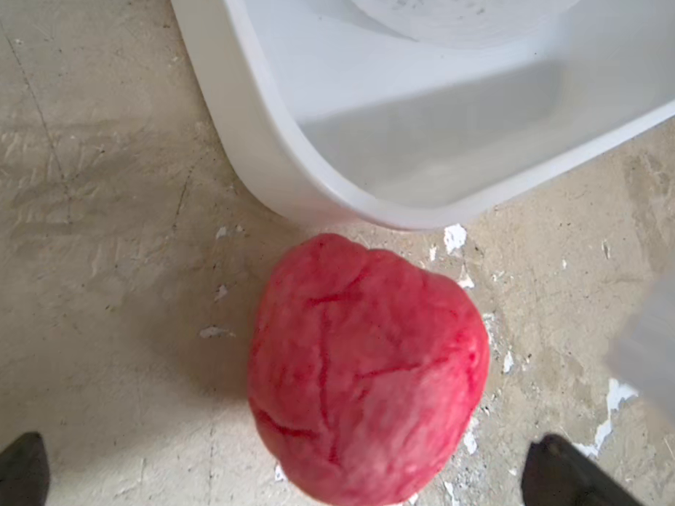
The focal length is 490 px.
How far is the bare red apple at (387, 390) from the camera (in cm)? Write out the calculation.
Actual span ~ 6.1 cm
Opposite edges: (253, 333), (469, 425)
Span in the image = sqrt((469 - 253)**2 + (425 - 333)**2) = 235 px
Distance = focal length * actual span / span in the image = 490 * 6.1 / 235 = 12.7 cm
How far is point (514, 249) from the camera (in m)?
0.242
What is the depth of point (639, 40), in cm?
25.0
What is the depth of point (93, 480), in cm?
14.4
